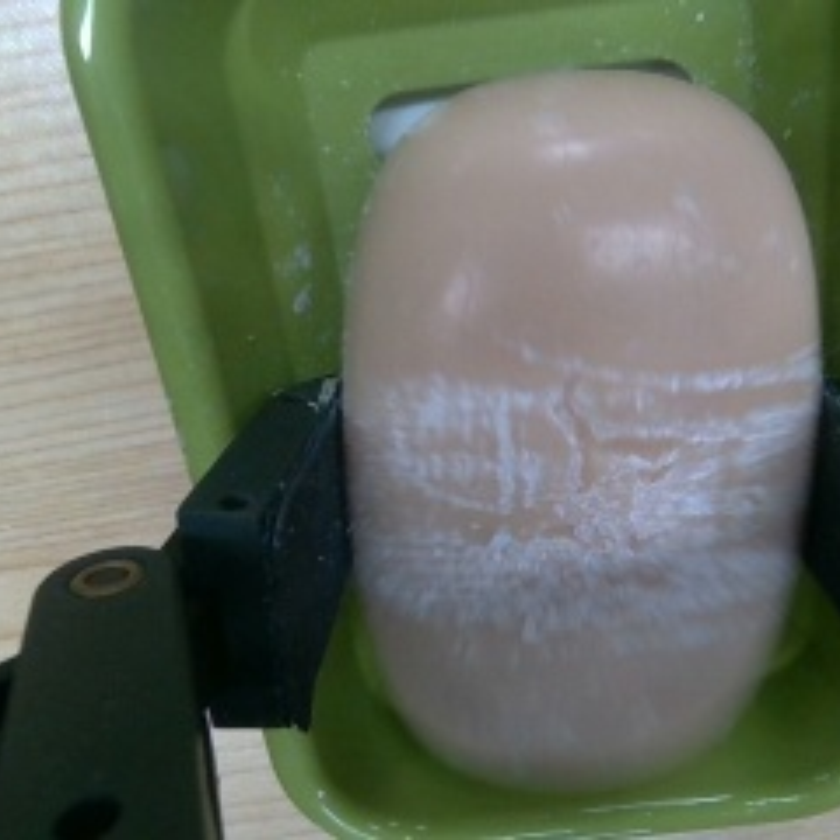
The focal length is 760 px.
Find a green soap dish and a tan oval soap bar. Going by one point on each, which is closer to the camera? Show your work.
Green soap dish: at (236, 89), depth: about 9.8 cm
Tan oval soap bar: at (586, 320), depth: about 7.1 cm
Depths: 7.1 < 9.8
Closer to the camera: tan oval soap bar
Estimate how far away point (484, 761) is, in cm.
8.9
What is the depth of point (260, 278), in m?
0.102
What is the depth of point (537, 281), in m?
0.070
